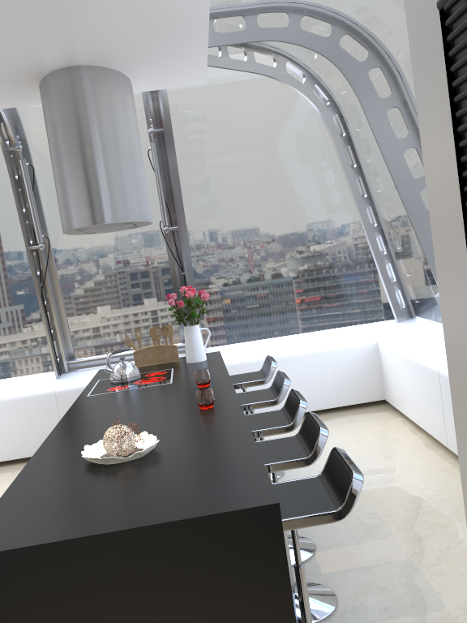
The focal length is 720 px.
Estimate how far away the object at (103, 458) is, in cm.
311.3
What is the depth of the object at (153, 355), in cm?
580.5
